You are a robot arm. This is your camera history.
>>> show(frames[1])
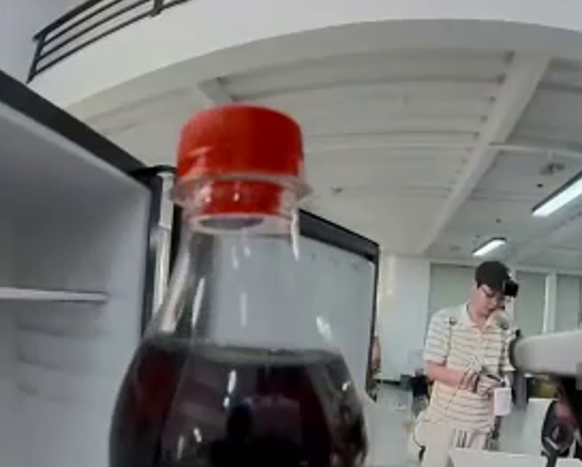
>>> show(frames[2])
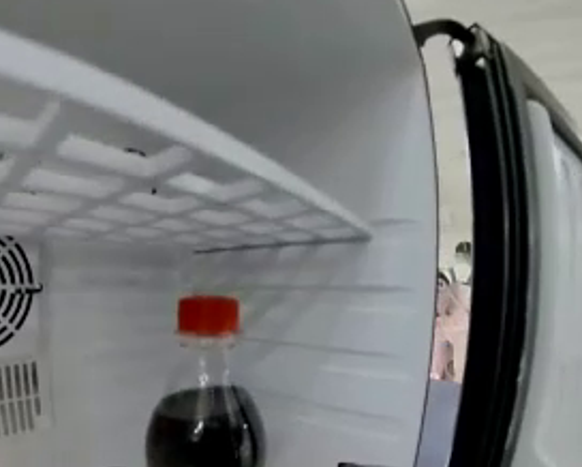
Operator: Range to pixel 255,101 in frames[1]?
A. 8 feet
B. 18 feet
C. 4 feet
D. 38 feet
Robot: A. 8 feet
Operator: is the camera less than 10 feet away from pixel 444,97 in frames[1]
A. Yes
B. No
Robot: A. Yes
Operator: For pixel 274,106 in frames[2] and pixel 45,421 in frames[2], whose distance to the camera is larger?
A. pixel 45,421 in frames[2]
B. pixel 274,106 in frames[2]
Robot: B. pixel 274,106 in frames[2]
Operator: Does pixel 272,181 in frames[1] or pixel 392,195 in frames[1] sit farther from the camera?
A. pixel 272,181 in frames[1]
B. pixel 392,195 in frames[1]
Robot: B. pixel 392,195 in frames[1]
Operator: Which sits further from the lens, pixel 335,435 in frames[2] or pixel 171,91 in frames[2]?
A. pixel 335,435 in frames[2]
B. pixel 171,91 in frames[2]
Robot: B. pixel 171,91 in frames[2]
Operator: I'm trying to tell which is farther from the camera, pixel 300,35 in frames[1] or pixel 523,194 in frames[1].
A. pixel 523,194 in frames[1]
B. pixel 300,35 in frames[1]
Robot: A. pixel 523,194 in frames[1]
